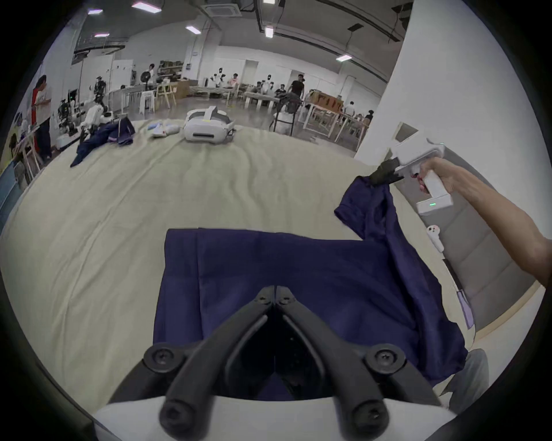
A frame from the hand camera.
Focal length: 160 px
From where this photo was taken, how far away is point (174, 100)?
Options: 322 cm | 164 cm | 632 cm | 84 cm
322 cm
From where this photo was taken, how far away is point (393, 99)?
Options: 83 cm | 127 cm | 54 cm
83 cm
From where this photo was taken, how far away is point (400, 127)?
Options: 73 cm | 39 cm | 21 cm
73 cm
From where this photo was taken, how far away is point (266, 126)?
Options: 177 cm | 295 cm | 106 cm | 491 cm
295 cm
